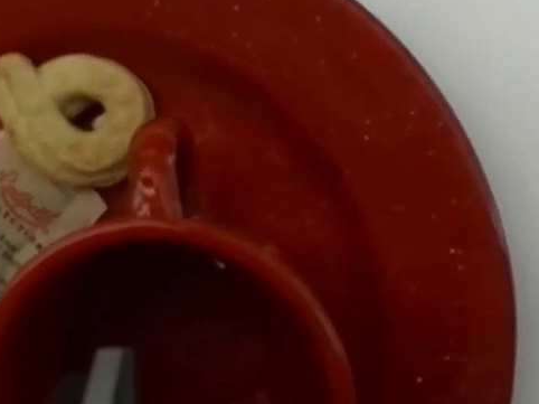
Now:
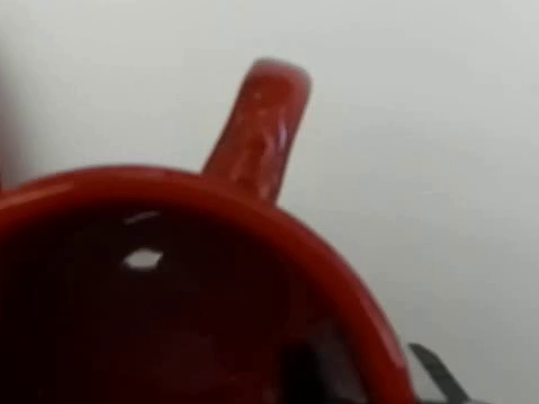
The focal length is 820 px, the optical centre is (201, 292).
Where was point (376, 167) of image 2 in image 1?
out of view
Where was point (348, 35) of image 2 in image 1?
out of view
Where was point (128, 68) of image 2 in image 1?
out of view
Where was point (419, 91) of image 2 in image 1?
out of view
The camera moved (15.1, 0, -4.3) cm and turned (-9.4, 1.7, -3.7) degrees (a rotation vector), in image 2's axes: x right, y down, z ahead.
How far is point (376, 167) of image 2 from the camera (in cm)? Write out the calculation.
Match in image 1: out of view, so can't triangulate
Estimated depth ≈ 27.2 cm
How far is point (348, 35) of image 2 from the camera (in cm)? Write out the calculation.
Match in image 1: out of view, so can't triangulate
Estimated depth ≈ 26.1 cm
